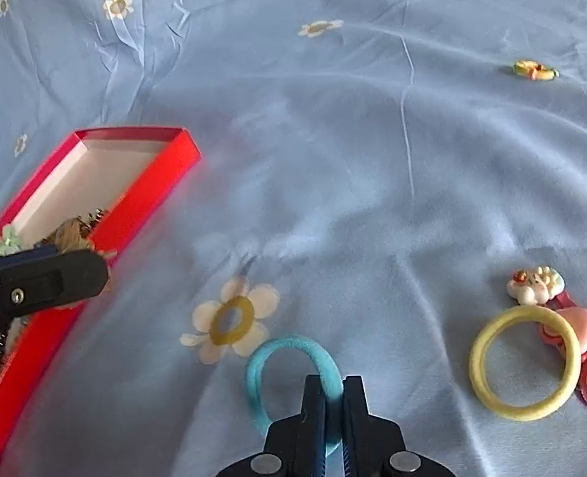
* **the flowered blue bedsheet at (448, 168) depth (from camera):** 17.3 cm.
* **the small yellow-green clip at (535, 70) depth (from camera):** 18.7 cm.
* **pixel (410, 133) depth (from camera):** 19.5 cm.
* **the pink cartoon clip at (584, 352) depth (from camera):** 9.2 cm.
